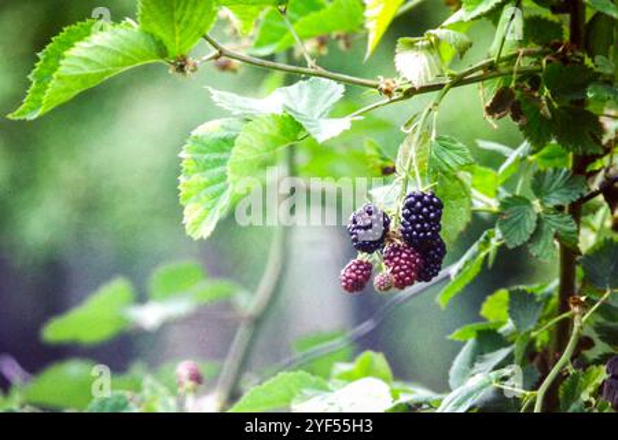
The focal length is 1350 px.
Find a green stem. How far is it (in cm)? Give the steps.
Location: (290, 66)
Edge pixels: (203, 37), (376, 87)
Span in pixels = sqrt((376 - 203)^2 + (87 - 37)^2) = 180 px
Physical span: about 8.5 cm
Distance = focal length * physical span / span in pixels = 1350 * 8.5 / 180 = 63.8 cm
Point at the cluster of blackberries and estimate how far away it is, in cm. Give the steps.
Location: (396, 245)
Edge pixels: (341, 283), (442, 206)
Span in pixels = sqrt((442 - 341)^2 + (283 - 206)^2) = 127 px
Physical span: about 5.7 cm
Distance = focal length * physical span / span in pixels = 1350 * 5.7 / 127 = 60.6 cm
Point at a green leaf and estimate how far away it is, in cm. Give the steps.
Location: (91, 65)
Edge pixels: (14, 114), (150, 35)
Span in pixels = sqrt((150 - 14)^2 + (114 - 35)^2) = 157 px
Physical span: about 7.2 cm
Distance = focal length * physical span / span in pixels = 1350 * 7.2 / 157 = 61.9 cm
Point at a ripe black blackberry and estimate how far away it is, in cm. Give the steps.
Location: (420, 217)
Edge pixels: (416, 245), (425, 193)
Span in pixels = sqrt((425 - 416)^2 + (245 - 193)^2) = 53 px
Physical span: about 2.3 cm
Distance = focal length * physical span / span in pixels = 1350 * 2.3 / 53 = 58.6 cm
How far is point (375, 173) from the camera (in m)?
0.76
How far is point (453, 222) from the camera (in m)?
0.65
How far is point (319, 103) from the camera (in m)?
0.63
